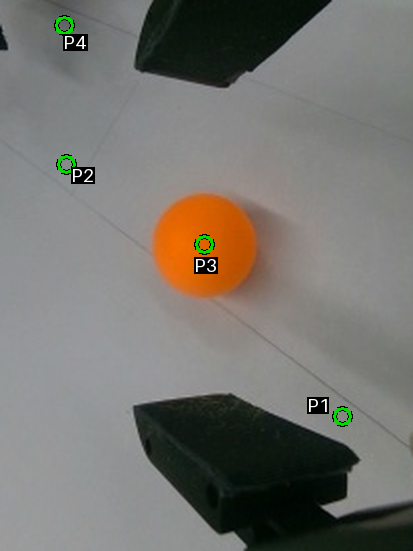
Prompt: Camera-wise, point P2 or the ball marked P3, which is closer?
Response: The ball marked P3.

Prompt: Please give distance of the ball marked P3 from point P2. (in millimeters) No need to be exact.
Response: Roughly 132mm.

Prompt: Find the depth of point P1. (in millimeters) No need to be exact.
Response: Roughly 155mm.

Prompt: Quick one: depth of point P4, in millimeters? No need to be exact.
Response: Roughly 266mm.

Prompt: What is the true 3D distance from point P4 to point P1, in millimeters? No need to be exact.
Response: Roughly 273mm.

